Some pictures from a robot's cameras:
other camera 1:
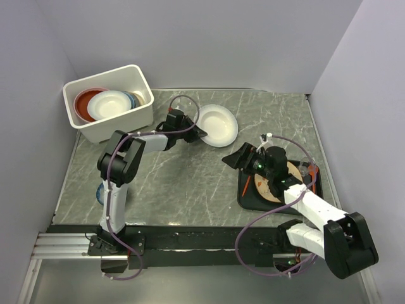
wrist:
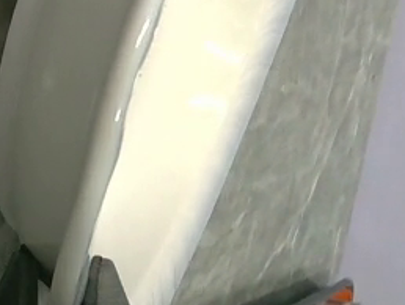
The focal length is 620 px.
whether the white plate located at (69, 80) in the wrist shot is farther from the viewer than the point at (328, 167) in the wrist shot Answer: No.
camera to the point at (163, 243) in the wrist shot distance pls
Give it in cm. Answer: 22.8 cm.
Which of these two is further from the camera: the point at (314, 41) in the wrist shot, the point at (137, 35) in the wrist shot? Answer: The point at (314, 41) in the wrist shot.
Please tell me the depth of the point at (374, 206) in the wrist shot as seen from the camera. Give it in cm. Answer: 68.1 cm.
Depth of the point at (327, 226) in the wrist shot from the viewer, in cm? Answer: 56.6 cm.
